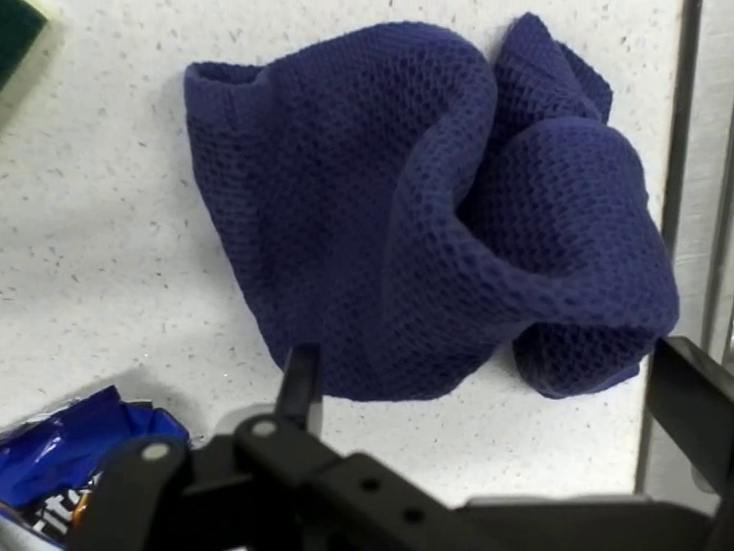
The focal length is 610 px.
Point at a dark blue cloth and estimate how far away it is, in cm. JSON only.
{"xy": [419, 175], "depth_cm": 17.8}
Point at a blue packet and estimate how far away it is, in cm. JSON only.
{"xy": [27, 469], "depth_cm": 26.5}
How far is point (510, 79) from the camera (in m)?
0.238
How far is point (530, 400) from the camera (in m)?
0.350
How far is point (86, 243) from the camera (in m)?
0.272
